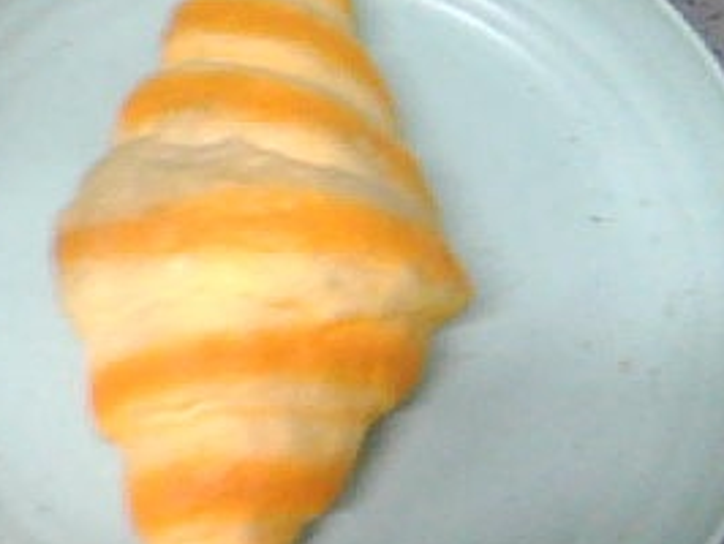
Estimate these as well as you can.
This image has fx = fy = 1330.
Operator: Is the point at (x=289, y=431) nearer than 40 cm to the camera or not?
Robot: Yes
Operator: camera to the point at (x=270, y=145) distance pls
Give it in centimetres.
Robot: 26.4 cm
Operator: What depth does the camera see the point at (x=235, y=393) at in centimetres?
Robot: 24.8 cm
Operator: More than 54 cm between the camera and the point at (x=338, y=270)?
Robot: No
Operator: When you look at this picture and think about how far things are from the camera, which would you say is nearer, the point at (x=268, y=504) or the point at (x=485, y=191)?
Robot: The point at (x=268, y=504)
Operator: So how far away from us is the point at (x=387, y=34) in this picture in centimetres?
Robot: 32.7 cm
